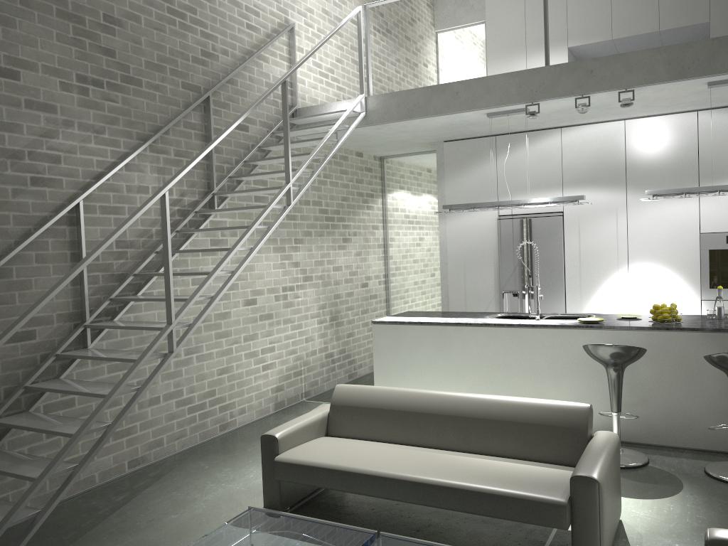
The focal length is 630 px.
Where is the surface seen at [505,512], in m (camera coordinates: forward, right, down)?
(3.27, 0.73, 1.24)

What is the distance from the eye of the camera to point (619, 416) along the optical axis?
15.9ft

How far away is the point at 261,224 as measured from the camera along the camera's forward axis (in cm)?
655

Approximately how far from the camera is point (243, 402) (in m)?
6.24

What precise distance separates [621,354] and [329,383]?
3890 mm

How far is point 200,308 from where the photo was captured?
18.8 ft

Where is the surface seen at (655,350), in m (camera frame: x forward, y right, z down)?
(5.08, 2.35, 0.63)

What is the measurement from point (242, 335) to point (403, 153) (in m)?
3.87

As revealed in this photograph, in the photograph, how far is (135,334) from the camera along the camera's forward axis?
5076 millimetres

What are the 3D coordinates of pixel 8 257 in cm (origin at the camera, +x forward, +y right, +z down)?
(409, -231, -10)

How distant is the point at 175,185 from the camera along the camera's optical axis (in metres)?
5.49

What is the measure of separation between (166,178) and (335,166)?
114 inches

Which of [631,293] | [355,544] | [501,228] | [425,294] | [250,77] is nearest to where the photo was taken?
[355,544]

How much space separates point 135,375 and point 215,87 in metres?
2.71

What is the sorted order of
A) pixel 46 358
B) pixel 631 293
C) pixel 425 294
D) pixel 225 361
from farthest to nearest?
pixel 425 294
pixel 631 293
pixel 225 361
pixel 46 358

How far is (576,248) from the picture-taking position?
716 centimetres

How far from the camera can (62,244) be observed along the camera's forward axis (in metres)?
4.52

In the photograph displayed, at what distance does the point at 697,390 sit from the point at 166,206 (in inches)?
167

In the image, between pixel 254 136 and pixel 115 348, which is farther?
pixel 254 136

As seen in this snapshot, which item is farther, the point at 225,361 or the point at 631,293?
the point at 631,293

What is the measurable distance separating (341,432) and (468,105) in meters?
3.42

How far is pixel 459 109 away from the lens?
6.17 meters

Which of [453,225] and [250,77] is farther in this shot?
[453,225]
